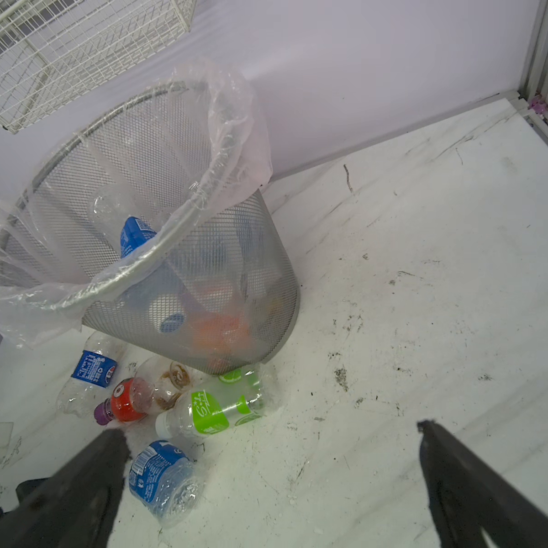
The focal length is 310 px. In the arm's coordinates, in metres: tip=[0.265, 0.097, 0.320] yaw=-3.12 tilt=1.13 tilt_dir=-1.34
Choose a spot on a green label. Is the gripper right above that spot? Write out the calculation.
Green label: pixel (211, 421)
Spot straight below the gripper: (383, 481)
Error right in the image: about -0.181 m
Error up in the image: about 0.060 m
Image right, in the arm's axes = (cos(yaw), sin(yaw)) = (cos(-3.12), sin(-3.12)) = (-1.000, -0.022)
Image up, in the arm's axes = (-sin(yaw), cos(yaw)) = (0.022, -1.000)
Move = error right * image right + error up * image up = -0.181 * (-1.000, -0.022) + 0.060 * (0.022, -1.000) = (0.182, -0.056) m
Goal = tip + move = (0.265, 0.097) + (0.182, -0.056) = (0.447, 0.041) m
Distance to move = sqrt(0.182^2 + (-0.056)^2) = 0.190 m
Lined up (within 0.02 m)? 0.190 >= 0.02, so no
